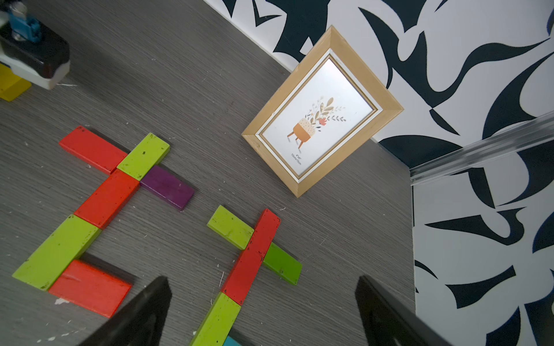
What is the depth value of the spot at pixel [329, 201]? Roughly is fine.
38 centimetres.
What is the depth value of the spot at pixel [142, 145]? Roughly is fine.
25 centimetres.
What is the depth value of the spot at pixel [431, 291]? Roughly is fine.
42 centimetres.
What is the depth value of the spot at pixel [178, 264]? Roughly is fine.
23 centimetres.
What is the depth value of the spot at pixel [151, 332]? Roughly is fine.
8 centimetres.
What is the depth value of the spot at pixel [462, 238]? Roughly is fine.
41 centimetres.
